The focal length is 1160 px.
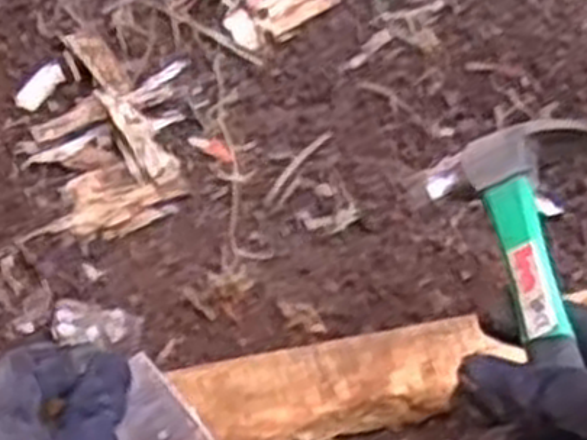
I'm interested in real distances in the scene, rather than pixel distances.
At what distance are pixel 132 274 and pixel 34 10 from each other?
20.8cm

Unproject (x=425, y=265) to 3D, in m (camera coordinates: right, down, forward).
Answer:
(0.077, 0.027, 0.678)

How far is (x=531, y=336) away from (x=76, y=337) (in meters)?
0.260

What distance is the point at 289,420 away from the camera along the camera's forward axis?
0.595 meters

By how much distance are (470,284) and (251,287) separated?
0.128 m

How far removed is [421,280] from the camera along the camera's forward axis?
67.1cm

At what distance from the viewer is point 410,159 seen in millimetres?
750

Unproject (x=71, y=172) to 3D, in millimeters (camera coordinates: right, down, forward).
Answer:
(-132, -28, 685)

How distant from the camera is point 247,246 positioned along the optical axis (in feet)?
2.207

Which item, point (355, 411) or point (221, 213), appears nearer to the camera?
point (355, 411)

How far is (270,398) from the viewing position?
597 mm

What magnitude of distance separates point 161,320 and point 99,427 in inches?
4.68

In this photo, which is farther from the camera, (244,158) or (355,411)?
(244,158)

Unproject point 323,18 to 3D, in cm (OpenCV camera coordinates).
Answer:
(2.0, -13.8, 80.6)

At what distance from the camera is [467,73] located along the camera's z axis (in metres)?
0.792

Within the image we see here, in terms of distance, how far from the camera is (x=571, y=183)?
0.742 metres

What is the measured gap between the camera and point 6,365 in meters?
0.523

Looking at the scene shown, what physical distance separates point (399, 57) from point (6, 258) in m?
0.302

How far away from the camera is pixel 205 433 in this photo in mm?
572

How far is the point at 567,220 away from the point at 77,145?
304 millimetres

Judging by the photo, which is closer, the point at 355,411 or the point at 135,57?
the point at 355,411
